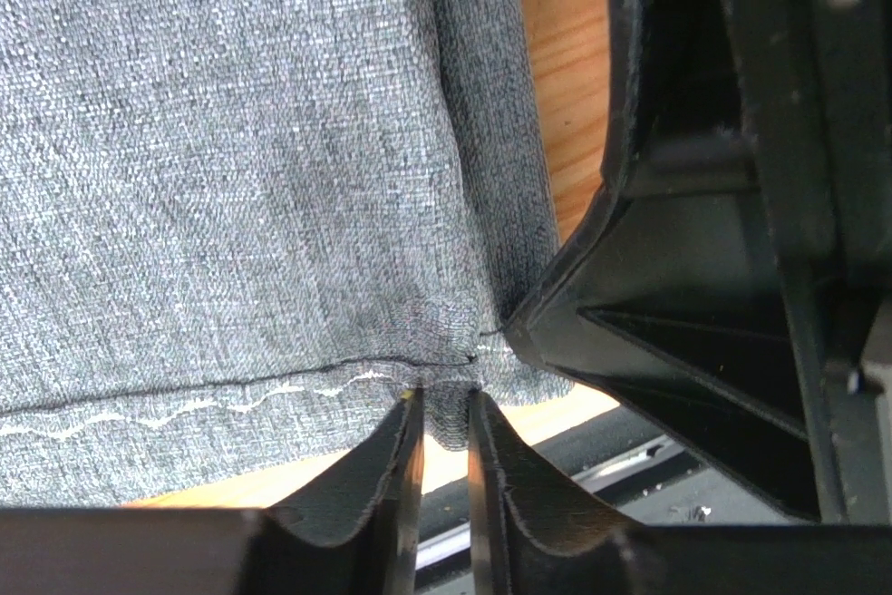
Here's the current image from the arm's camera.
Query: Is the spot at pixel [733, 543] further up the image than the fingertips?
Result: No.
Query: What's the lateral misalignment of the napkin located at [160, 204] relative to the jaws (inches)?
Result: The arm's lateral step to align the jaws with the napkin located at [160, 204] is 2.5in to the left.
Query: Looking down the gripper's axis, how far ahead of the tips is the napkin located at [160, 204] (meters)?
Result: In the gripper's forward direction, the gap from the tips to the napkin located at [160, 204] measures 0.022m.
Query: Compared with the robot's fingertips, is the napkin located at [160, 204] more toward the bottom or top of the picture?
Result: The napkin located at [160, 204] is closer to the top edge than the robot's fingertips.
